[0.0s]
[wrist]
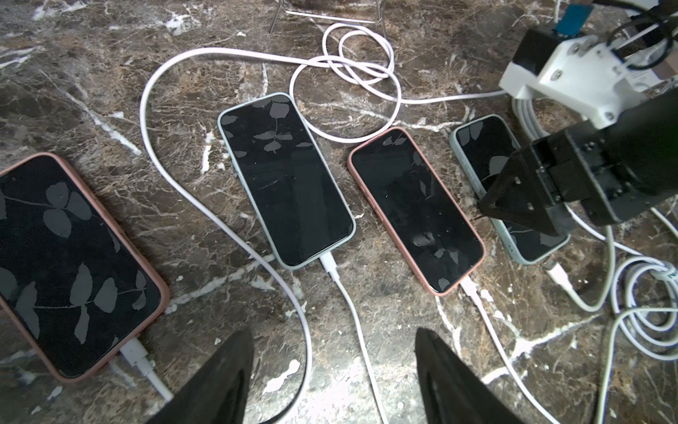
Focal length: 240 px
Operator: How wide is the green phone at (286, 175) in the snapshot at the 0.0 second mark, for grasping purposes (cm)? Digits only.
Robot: 7.4
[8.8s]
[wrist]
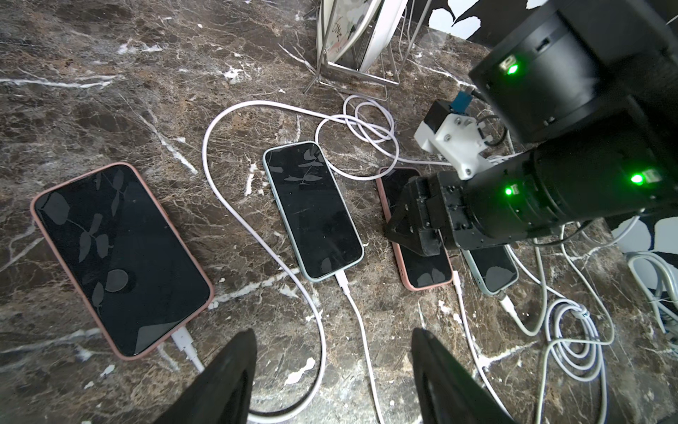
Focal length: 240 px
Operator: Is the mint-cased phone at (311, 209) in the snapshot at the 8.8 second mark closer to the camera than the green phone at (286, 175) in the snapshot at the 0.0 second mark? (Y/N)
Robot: N
